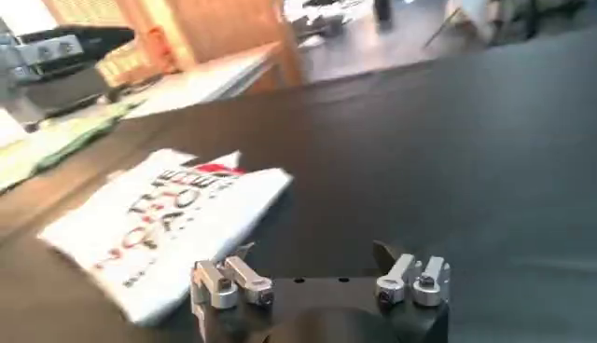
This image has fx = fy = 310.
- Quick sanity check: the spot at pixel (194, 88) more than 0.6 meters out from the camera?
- yes
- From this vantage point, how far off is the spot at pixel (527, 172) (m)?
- Roughly 0.273 meters.
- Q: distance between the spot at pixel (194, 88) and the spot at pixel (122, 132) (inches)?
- approx 13.0 inches
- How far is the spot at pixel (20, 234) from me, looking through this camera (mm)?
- I'd estimate 485 millimeters.
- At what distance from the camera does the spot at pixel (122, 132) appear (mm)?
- Around 828 millimeters.
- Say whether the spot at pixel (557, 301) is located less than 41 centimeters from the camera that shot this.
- yes
